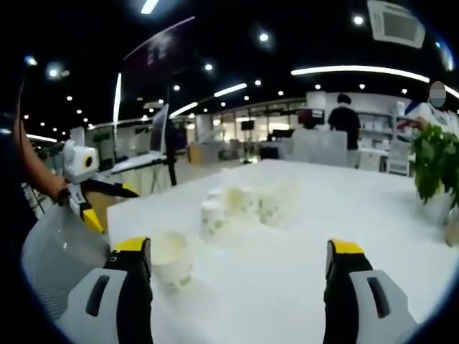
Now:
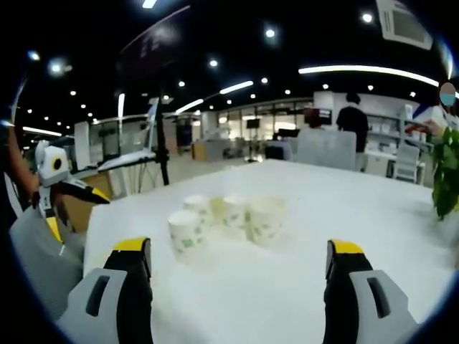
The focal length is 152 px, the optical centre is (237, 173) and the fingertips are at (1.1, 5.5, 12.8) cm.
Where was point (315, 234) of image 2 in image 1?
[314, 228]
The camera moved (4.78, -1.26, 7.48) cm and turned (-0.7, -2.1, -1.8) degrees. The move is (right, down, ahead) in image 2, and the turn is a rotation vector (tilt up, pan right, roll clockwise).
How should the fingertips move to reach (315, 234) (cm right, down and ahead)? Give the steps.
Same point in image 1: (314, 228)
Lens distortion: too large to triangulate
Depth ≈ 28.1 cm
Right of the camera ≈ 17.3 cm
Down from the camera ≈ 13.4 cm
From the fingertips = (right, down, depth) - fingertips = (17.3, 13.4, 28.1) - (1.1, 5.5, 12.8) = (16.2, 7.9, 15.3) cm
Between the fingers? no
